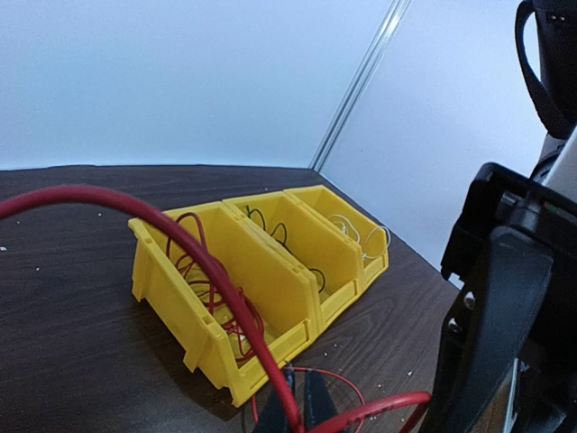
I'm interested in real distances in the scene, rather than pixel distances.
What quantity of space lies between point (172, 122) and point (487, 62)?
724 mm

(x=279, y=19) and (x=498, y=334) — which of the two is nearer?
(x=498, y=334)

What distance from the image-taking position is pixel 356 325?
38.5 cm

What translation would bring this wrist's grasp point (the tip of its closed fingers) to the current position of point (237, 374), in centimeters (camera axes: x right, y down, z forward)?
(-4.5, 5.9, 11.2)

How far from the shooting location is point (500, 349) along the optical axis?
0.196 feet

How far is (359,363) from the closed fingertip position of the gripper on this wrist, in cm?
27.0

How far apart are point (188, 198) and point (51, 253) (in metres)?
0.24

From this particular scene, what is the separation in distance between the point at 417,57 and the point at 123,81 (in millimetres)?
694

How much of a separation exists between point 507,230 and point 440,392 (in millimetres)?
59

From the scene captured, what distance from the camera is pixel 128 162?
492 mm

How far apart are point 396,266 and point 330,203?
7.50 inches

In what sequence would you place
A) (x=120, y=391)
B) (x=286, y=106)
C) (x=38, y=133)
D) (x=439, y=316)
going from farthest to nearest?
(x=286, y=106)
(x=439, y=316)
(x=38, y=133)
(x=120, y=391)

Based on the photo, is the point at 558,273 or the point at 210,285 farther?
the point at 210,285

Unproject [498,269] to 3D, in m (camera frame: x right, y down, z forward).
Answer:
(0.054, 0.012, 0.068)

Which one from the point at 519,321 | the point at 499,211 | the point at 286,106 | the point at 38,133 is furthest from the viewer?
the point at 286,106

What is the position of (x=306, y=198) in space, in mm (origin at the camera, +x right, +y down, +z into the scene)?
(18, -44, 491)

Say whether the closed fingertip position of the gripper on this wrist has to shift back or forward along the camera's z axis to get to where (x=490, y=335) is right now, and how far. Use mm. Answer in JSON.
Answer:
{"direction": "back", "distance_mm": 31}

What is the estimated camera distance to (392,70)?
0.72 meters

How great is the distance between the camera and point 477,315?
68mm

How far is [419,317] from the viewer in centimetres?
46.3

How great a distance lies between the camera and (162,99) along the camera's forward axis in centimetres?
46.8

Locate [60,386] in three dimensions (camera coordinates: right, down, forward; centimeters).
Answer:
(-18.4, 12.6, 16.4)

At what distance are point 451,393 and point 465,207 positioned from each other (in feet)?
0.21

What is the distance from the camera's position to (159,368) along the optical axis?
225 mm

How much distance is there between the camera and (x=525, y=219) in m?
0.07

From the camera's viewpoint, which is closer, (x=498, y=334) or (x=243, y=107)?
(x=498, y=334)

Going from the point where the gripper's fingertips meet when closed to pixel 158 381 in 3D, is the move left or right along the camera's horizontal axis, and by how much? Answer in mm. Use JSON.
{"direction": "left", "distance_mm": 117}
